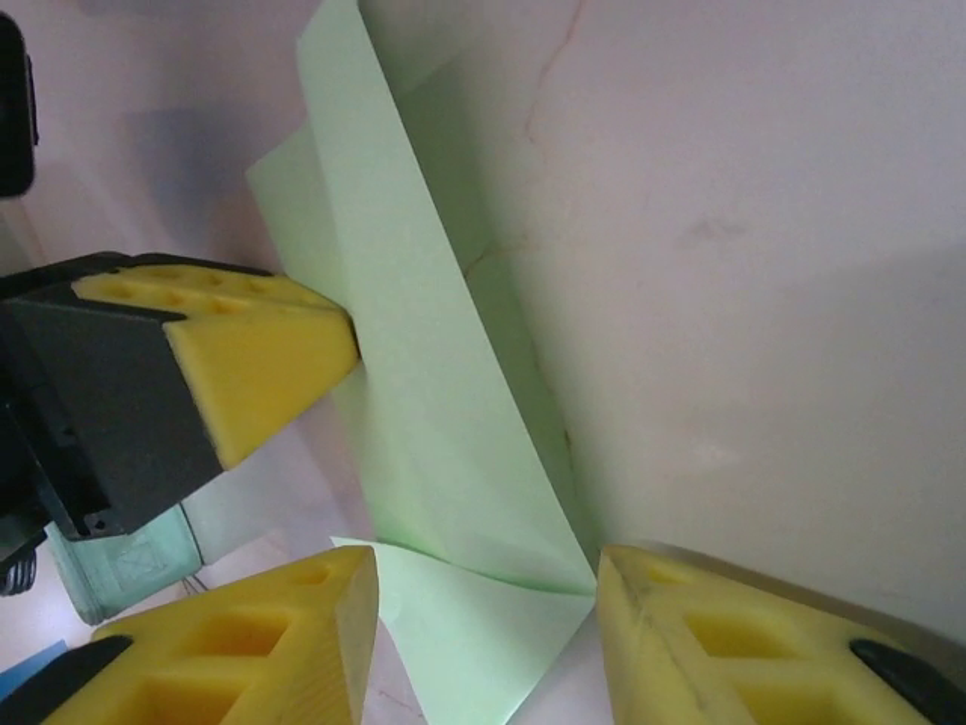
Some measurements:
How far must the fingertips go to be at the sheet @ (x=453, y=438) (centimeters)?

Looks like 4.1 cm.

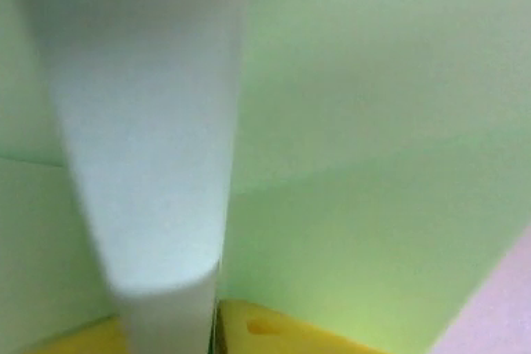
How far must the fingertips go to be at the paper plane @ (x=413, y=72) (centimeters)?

Looks like 5.6 cm.

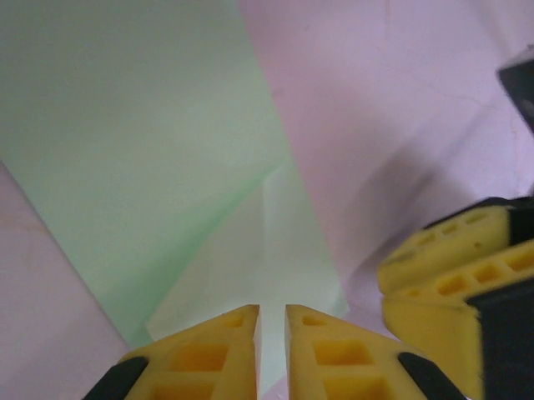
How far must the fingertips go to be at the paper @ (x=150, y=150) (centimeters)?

Looks like 7.4 cm.

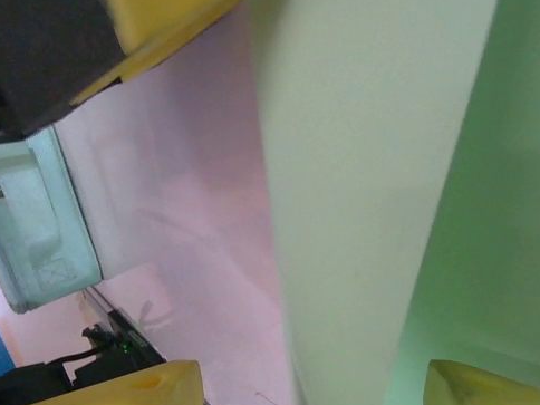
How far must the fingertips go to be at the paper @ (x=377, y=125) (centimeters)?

Looks like 6.1 cm.

